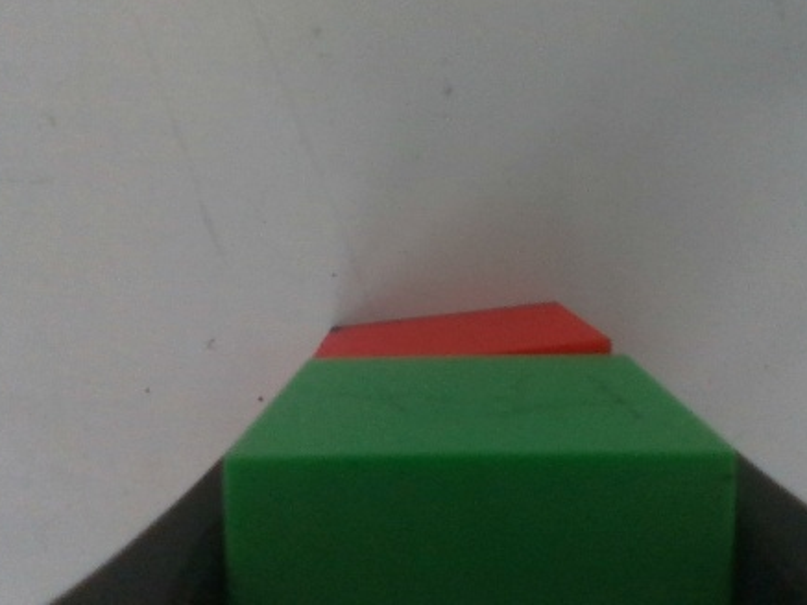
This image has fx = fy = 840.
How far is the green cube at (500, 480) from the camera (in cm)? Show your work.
Physical span ≈ 5.8 cm
Edges: (224, 480), (734, 480)
Apparent span = 734 - 224 = 510 px
Distance from the camera = focal length × physical span / apparent span = 840 × 5.8 / 510 = 9.6 cm
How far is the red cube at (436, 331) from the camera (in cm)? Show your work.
Physical span ≈ 5.7 cm
Edges: (327, 334), (593, 328)
Apparent span = √((593 - 327)² + (334 - 328)²) = 266 px
Distance from the camera = focal length × physical span / apparent span = 840 × 5.7 / 266 = 18.0 cm
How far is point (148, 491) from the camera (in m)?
0.18
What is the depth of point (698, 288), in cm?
18.7
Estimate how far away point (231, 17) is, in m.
0.18
